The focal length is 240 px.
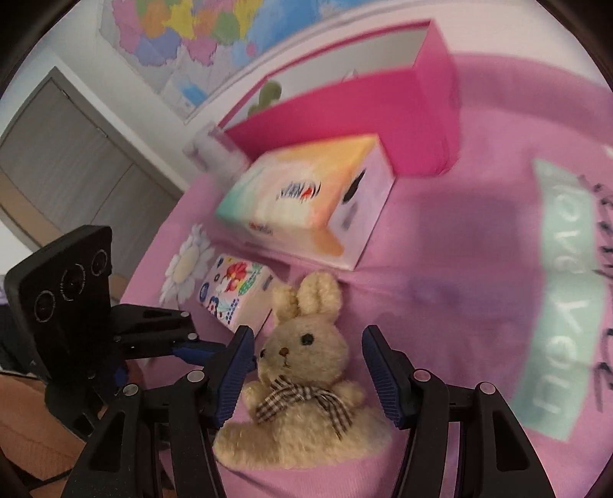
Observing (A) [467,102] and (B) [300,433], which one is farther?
(A) [467,102]

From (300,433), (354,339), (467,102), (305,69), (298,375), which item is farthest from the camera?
(305,69)

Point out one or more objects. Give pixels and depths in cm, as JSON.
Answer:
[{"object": "white bottle", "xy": [215, 153], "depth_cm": 19.5}, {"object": "beige plush bunny", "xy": [306, 387], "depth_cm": 9.9}, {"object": "pink bedspread", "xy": [452, 268], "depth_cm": 11.5}]

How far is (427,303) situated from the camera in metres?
0.116

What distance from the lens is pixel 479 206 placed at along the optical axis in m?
0.122

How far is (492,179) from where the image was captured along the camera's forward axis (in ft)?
0.404

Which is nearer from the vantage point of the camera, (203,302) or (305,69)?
(203,302)

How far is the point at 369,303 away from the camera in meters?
0.136

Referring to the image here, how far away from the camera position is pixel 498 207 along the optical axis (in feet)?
0.367

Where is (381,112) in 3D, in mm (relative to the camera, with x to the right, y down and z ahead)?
(46, -99, 120)

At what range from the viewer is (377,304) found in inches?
5.23

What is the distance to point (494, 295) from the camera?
93 millimetres

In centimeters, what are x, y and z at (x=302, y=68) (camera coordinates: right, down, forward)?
(-0.8, -29.6, 25.6)

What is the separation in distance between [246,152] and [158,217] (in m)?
1.365

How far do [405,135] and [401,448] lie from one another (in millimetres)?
182

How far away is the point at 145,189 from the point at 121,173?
202mm

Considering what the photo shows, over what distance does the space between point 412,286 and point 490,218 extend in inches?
2.77

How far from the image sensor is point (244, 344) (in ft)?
0.342
